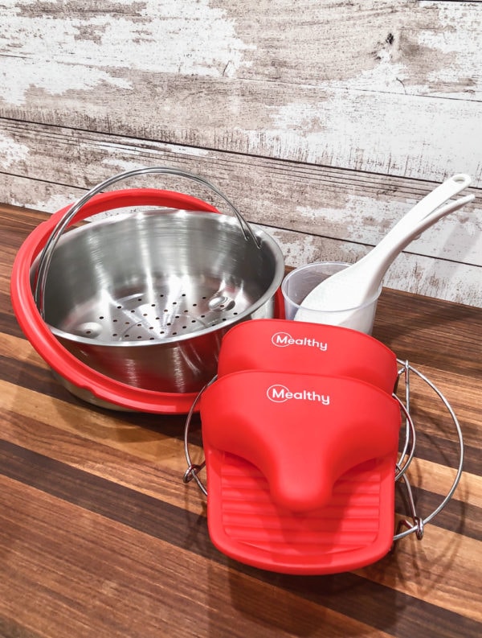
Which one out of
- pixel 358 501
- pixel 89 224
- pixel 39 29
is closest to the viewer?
pixel 358 501

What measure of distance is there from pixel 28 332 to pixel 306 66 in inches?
17.6

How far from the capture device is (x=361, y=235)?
0.74m

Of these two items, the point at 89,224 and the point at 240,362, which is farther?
the point at 89,224

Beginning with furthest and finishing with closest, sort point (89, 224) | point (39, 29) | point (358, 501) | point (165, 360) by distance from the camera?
1. point (39, 29)
2. point (89, 224)
3. point (165, 360)
4. point (358, 501)

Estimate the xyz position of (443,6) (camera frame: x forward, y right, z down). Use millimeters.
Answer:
(577, 209, -323)

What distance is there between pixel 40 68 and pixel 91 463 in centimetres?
63

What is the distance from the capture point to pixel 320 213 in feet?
2.48

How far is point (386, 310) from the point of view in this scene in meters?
0.73

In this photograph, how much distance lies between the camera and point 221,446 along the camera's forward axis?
0.43 m

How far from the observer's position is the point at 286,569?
1.24 ft

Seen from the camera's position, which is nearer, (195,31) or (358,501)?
(358,501)

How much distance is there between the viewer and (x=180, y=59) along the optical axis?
732 mm

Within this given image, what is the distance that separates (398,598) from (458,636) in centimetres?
4

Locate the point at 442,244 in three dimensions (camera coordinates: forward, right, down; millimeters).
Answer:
(699, 253, -93)

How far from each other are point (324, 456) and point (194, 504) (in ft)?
0.51

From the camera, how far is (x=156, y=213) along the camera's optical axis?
687 mm

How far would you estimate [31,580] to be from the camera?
43 cm

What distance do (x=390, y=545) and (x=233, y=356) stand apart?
18 centimetres

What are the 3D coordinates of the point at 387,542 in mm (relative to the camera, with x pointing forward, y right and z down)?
(386, 102, 155)

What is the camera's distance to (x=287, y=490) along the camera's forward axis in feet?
1.22

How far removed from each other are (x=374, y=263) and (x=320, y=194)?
0.62 feet
